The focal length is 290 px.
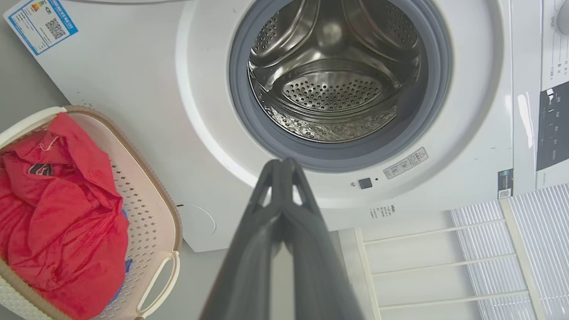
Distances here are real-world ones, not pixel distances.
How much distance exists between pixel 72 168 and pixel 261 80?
31.9cm

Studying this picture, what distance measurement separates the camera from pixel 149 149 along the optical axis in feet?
1.837

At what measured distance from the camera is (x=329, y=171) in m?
0.552

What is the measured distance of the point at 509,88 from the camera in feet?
1.312

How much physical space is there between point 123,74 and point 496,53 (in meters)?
0.570

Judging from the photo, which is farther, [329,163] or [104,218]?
[329,163]

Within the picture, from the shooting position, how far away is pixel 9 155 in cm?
36.4

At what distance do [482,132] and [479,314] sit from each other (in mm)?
2272

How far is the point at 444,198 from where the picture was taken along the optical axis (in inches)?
20.75

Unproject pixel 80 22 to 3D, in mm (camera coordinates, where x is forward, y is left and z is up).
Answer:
(431, 313, 210)

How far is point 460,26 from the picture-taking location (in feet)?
1.229

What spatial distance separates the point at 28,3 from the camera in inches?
16.78

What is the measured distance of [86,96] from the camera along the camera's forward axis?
51.3 centimetres

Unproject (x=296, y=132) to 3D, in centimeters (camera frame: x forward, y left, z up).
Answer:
(54.7, -2.2, 5.2)

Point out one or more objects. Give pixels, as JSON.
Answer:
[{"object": "white rack", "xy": [439, 274]}]

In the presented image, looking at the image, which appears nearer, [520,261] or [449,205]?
[449,205]

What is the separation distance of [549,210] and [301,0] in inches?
93.60

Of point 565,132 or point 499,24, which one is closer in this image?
point 499,24
